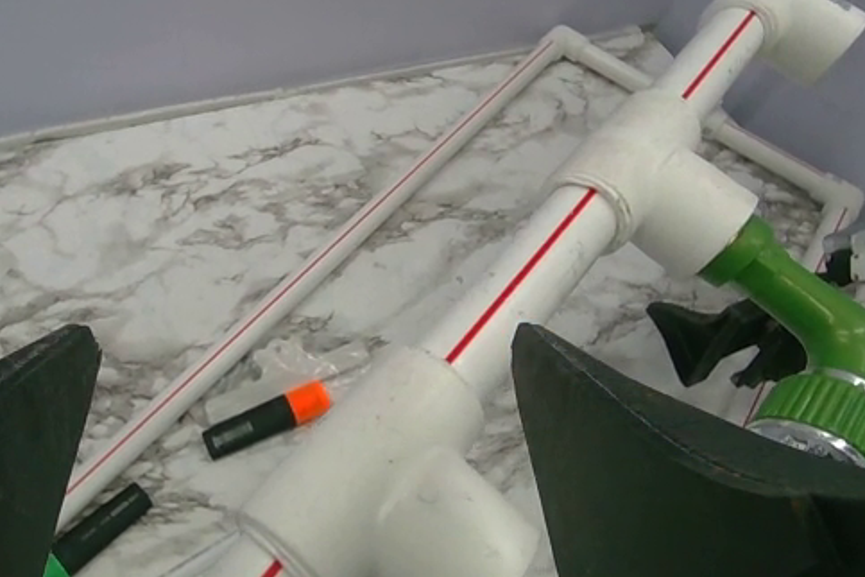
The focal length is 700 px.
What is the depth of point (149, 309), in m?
0.63
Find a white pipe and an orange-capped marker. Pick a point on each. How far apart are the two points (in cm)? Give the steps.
White pipe: at (169, 405), depth ≈ 55.1 cm
Orange-capped marker: at (303, 404), depth ≈ 57.5 cm
Difference in the image plane ≈ 10.5 cm
Depth difference = 57.5 - 55.1 = 2.4 cm
Distance = √(difference in the image plane² + depth difference²) = √(10.5² + 2.4²) = 10.8 cm
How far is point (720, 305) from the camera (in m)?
0.70
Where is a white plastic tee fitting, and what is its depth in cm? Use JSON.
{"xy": [813, 27], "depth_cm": 30.8}
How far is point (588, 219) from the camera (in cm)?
22.4
